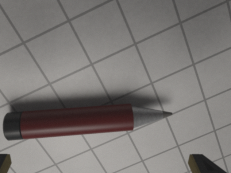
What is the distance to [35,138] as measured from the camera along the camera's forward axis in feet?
0.574

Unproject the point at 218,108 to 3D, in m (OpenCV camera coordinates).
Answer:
(0.075, 0.016, 0.183)

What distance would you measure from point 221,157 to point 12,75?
0.564 feet

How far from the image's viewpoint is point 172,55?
0.161 m

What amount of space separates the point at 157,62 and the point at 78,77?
0.052 m

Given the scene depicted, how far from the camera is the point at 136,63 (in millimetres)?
160

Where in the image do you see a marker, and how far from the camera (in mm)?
[78,120], 153 mm

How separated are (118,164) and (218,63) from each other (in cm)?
10.5

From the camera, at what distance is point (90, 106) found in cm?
16.2

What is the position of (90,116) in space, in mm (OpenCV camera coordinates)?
(-16, 19, 155)

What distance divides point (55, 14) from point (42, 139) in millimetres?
89

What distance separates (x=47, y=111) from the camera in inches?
6.16

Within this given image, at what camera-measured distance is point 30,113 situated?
15.5 cm

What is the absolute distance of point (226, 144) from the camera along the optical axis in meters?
0.198

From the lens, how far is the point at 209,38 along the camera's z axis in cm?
15.9
